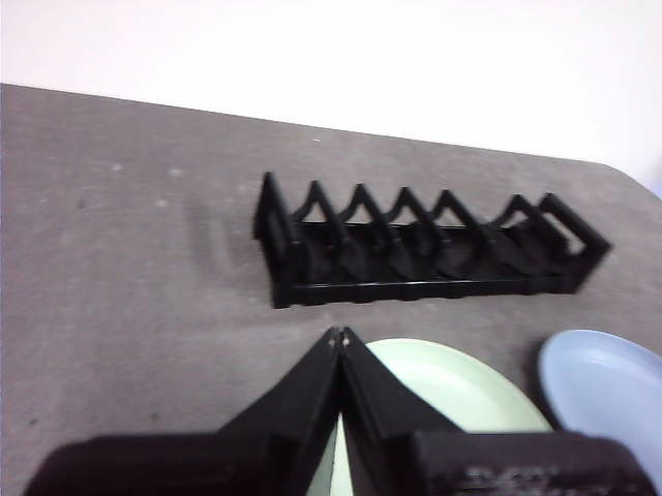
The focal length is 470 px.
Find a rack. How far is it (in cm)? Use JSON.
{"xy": [424, 249], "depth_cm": 50.3}
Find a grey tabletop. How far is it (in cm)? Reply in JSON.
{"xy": [125, 269], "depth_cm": 42.2}
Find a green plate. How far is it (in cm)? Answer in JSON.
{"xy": [455, 397], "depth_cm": 40.0}
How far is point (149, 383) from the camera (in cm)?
34.0
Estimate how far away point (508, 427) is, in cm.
38.7
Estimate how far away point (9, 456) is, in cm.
27.8
